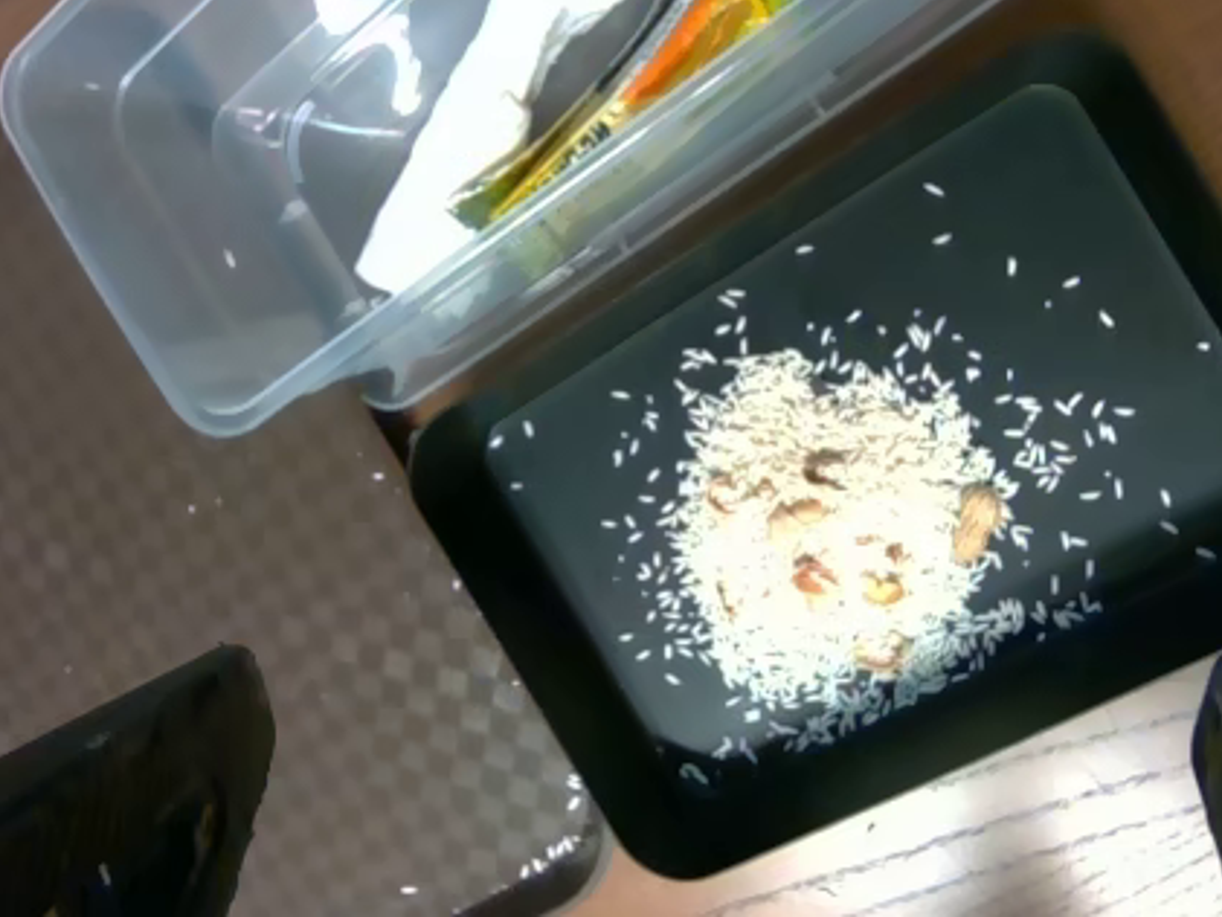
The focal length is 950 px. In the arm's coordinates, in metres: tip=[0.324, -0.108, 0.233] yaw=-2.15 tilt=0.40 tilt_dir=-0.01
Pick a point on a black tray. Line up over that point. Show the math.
Black tray: pixel (1034, 166)
Going straight down, the gripper lands at: (876, 425)
Gap right in the picture ≈ 0.050 m
Gap up in the picture ≈ 0.086 m
Picture right, in the arm's axes = (cos(yaw), sin(yaw)) = (cos(-2.15), sin(-2.15)) = (-0.547, -0.837)
Picture up, in the arm's axes = (-sin(yaw), cos(yaw)) = (0.837, -0.547)
Move = gap right × picture right + gap up × picture up = 0.050 × (-0.547, -0.837) + 0.086 × (0.837, -0.547) = (0.045, -0.089) m
Goal = tip + move = (0.324, -0.108) + (0.045, -0.089) = (0.369, -0.197) m
Distance to move = √(0.045² + (-0.089)²) = 0.100 m
Lined up before the move (within 0.02 m)? 0.100 ≥ 0.02, so no
